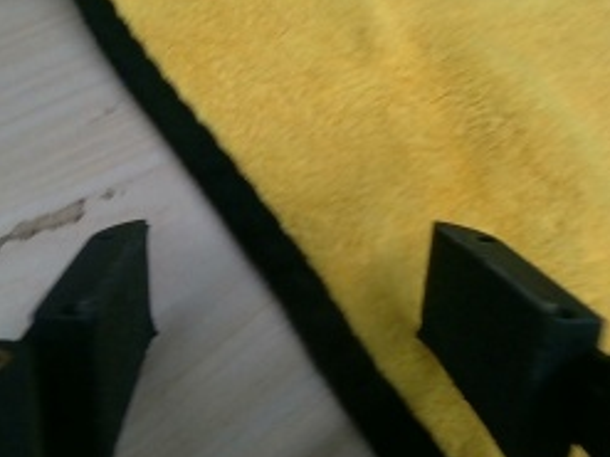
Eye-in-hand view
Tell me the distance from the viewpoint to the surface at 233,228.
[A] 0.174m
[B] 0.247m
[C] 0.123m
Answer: C
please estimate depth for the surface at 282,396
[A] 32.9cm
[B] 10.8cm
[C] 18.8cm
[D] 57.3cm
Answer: B
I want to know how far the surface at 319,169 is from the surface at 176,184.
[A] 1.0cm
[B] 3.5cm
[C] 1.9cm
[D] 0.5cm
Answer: B
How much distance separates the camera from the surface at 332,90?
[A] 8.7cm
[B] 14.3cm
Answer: B
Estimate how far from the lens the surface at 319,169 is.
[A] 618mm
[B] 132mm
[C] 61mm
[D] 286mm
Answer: B
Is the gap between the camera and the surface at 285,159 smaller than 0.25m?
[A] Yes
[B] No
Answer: A
